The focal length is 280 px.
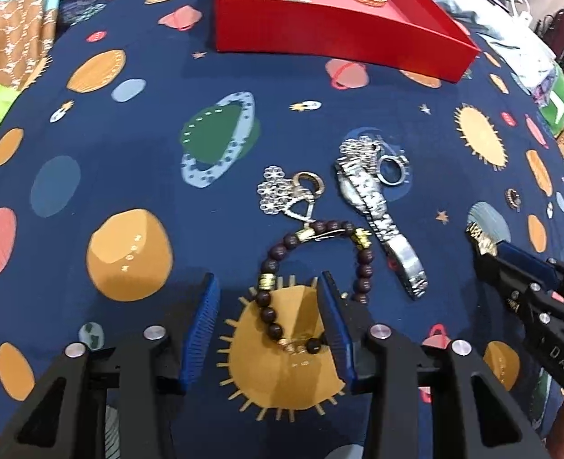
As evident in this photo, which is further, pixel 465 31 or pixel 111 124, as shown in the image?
pixel 465 31

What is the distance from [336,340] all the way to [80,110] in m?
0.208

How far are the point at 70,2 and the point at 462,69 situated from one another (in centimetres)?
56.6

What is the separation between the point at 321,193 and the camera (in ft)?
0.502

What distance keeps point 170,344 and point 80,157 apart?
0.444 ft

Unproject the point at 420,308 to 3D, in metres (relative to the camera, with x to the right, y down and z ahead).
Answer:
(0.078, 0.046, 0.140)

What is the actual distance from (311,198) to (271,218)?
0.025 m

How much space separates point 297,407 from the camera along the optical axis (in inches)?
4.46

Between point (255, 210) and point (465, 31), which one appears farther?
point (465, 31)

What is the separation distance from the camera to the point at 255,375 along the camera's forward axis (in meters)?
0.116

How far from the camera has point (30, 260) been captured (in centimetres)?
11.0

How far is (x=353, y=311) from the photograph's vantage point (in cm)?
9.3

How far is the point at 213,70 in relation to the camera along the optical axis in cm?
17.4

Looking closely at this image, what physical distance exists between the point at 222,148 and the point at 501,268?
186mm

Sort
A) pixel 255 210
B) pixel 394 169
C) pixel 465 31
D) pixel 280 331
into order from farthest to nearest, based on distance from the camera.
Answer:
pixel 465 31 → pixel 394 169 → pixel 255 210 → pixel 280 331

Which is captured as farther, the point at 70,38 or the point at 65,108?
the point at 70,38

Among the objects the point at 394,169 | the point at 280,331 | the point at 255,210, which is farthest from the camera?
the point at 394,169

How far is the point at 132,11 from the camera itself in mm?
198

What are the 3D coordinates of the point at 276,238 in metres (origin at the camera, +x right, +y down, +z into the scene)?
(-0.003, 0.004, 0.141)

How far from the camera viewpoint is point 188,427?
0.101m

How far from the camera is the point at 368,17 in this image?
0.516ft

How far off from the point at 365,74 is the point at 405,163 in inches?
3.36

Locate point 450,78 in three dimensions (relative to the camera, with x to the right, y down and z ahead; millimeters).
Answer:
(175, -148, 215)
